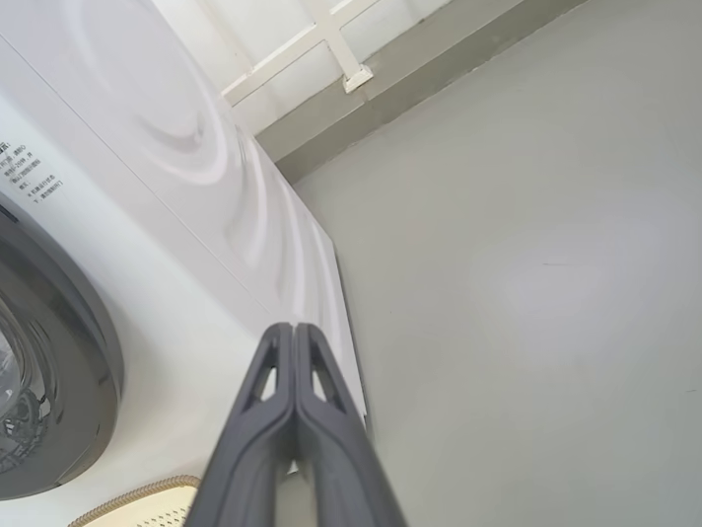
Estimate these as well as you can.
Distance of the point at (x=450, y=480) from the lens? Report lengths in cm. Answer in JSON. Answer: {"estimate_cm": 47.7}
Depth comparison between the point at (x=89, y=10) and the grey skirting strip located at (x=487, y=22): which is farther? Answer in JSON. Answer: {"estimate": "grey skirting strip located at (x=487, y=22)"}
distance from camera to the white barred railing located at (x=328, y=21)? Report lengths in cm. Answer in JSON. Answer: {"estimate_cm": 102.2}
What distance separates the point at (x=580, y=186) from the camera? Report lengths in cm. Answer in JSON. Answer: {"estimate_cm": 63.4}
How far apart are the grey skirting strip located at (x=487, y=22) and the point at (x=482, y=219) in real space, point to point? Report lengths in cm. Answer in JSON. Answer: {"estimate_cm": 50.0}
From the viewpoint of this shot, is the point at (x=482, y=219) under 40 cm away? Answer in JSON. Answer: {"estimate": false}
